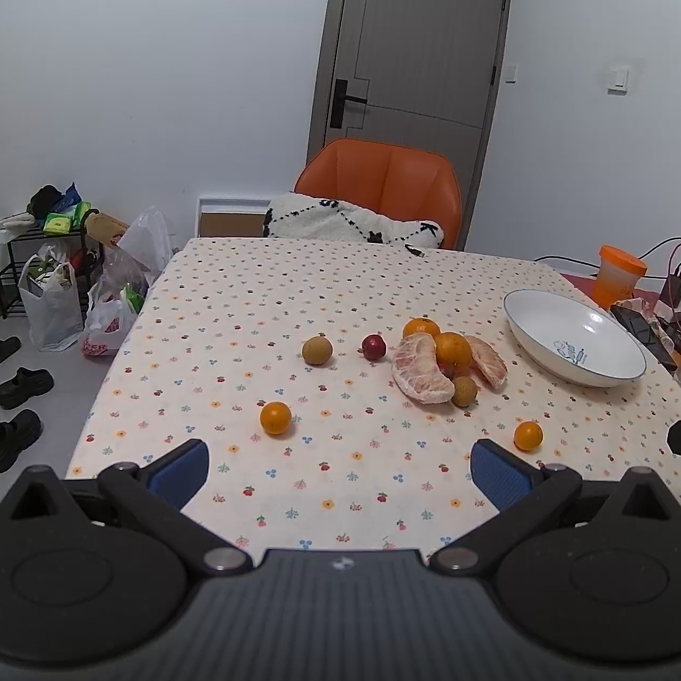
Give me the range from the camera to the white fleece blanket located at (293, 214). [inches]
~39.3in
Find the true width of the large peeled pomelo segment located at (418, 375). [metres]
~0.040m
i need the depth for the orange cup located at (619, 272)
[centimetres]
~58.9cm
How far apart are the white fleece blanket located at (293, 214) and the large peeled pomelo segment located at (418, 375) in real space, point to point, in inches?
~30.7in
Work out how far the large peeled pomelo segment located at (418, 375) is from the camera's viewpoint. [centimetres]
~34.4cm
